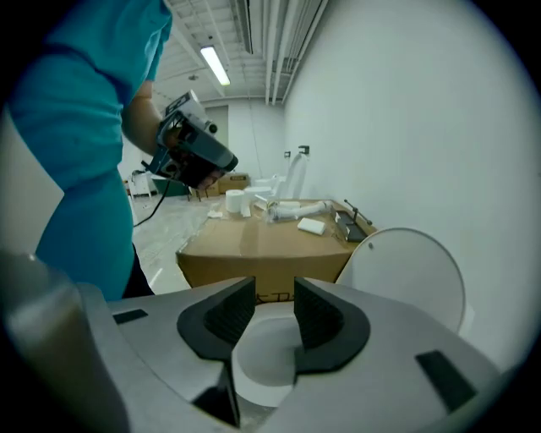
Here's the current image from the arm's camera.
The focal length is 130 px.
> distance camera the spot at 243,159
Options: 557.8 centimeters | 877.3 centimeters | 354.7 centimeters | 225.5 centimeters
354.7 centimeters
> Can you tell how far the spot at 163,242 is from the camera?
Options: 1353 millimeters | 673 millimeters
1353 millimeters
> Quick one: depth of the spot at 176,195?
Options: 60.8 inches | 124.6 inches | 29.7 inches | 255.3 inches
124.6 inches
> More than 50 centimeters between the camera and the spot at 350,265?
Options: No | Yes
No
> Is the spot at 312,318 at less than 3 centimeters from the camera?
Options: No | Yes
No
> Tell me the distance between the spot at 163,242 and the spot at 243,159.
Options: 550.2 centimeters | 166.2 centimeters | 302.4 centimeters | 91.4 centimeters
302.4 centimeters
